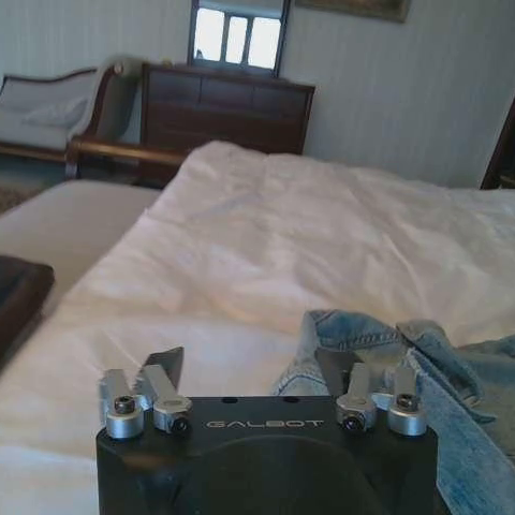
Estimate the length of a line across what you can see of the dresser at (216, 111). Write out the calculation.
Physical size ≈ 114.4 cm
Edge pixels: (143, 103), (307, 123)
Apparent size = √((307 − 143)² + (123 − 103)²) = 165 px
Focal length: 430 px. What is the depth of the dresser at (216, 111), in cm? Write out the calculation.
Depth = focal length × physical size / apparent size = 430 × 114.4 / 165 = 298.1 cm
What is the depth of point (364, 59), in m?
3.211
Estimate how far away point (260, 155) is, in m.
1.474
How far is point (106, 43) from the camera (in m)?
3.232
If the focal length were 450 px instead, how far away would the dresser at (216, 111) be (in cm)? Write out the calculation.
Depth = focal length × physical size / apparent size = 450 × 114.4 / 165 = 312.0 cm
